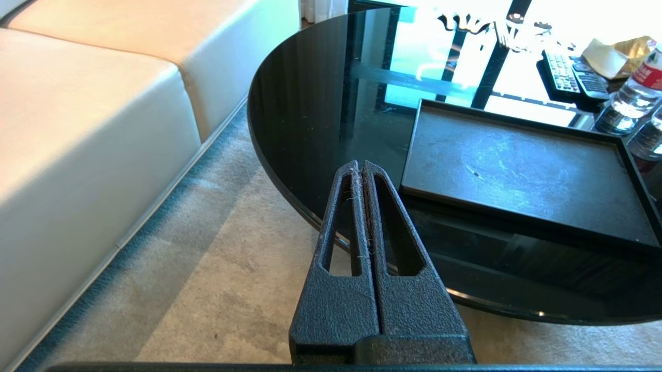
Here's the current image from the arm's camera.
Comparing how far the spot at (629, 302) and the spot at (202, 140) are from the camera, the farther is the spot at (202, 140).
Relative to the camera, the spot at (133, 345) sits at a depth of 30 inches.
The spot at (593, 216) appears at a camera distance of 19 inches.
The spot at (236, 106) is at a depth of 44 inches.
